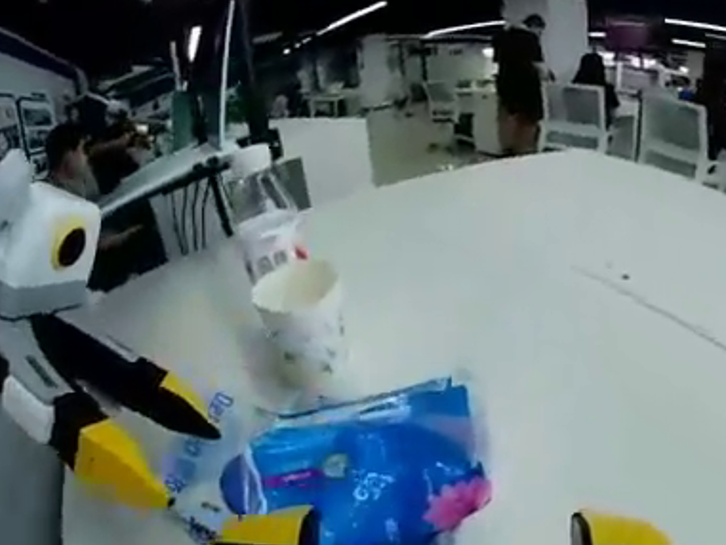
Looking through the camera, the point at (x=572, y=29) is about 389 centimetres away.
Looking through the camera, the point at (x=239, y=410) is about 28 centimetres away.
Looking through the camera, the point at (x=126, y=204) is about 54 centimetres away.
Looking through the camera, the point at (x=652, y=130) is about 202 centimetres away.
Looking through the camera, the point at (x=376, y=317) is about 38 centimetres away.
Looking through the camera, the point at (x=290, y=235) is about 32 centimetres away.
